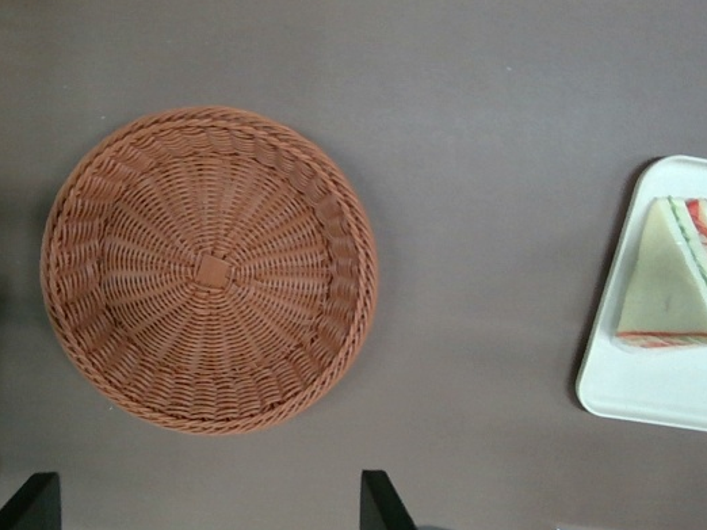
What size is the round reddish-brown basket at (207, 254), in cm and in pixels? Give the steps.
Real size ≈ 29.2 cm
Opposite edges: (41, 270), (375, 270)
Size in the image = 375 − 41 = 334 px
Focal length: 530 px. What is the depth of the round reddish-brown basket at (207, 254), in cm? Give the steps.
Depth = focal length × real size ÷ size in the image = 530 × 29.2 ÷ 334 = 46.3 cm
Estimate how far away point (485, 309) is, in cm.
52.2
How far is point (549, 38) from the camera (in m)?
0.47
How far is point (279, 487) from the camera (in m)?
0.56
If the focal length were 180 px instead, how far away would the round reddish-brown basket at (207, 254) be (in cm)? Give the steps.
Depth = focal length × real size ÷ size in the image = 180 × 29.2 ÷ 334 = 15.7 cm
